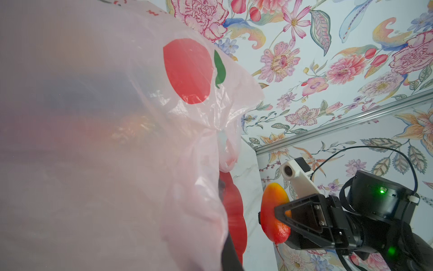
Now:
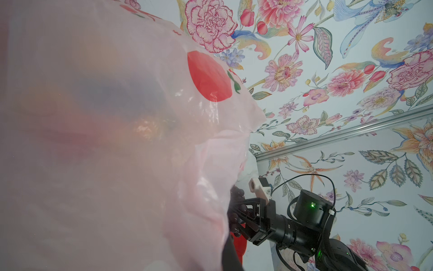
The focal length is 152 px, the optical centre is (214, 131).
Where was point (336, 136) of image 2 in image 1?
[337, 125]
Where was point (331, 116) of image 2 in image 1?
[331, 105]
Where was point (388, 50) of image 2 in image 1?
[390, 31]
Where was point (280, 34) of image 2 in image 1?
[274, 20]
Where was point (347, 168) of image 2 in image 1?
[348, 158]
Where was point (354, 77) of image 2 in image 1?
[354, 63]
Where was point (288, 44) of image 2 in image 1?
[284, 30]
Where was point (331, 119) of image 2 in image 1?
[331, 108]
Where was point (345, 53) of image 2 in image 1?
[344, 37]
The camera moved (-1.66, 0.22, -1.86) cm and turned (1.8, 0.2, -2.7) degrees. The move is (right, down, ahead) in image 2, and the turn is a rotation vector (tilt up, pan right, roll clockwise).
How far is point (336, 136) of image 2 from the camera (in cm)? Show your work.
In image 1: (337, 125)
Lens distortion: small
With the camera's turn undone = (337, 125) rotated by (-1.8, -0.2, 2.7) degrees = (336, 136)
Shift in x = 336 - 336 = 0 px, too small to triangulate
Estimated depth ≈ 80.4 cm
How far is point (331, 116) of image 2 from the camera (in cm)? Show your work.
In image 1: (331, 105)
Lens distortion: small
With the camera's turn undone = (331, 105) rotated by (-1.8, -0.2, 2.7) degrees = (331, 115)
Shift in y = 115 - 116 = -1 px, too small to triangulate
Estimated depth ≈ 72.3 cm
